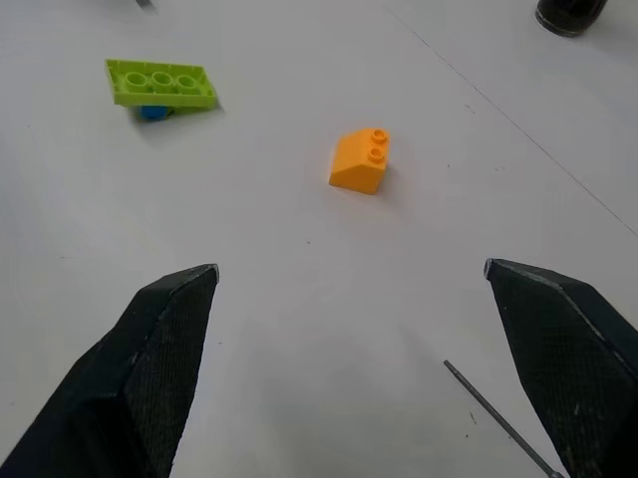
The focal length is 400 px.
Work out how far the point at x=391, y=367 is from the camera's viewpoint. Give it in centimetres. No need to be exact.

21

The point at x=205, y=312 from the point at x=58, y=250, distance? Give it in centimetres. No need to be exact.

16

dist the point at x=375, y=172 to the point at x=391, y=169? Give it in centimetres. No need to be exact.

4

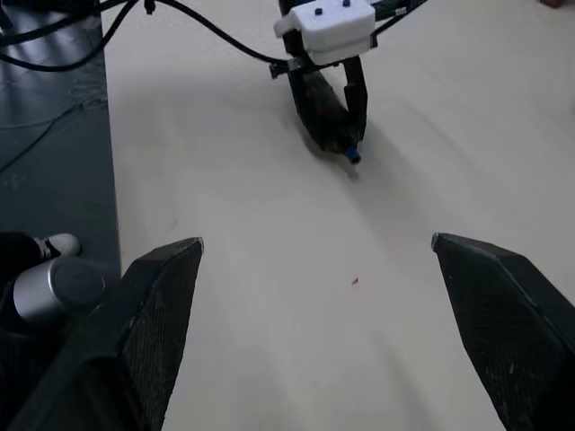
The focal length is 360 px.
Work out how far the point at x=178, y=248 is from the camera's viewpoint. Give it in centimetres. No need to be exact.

9

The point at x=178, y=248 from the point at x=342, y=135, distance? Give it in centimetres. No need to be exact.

25

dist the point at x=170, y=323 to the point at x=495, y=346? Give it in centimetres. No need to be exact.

7

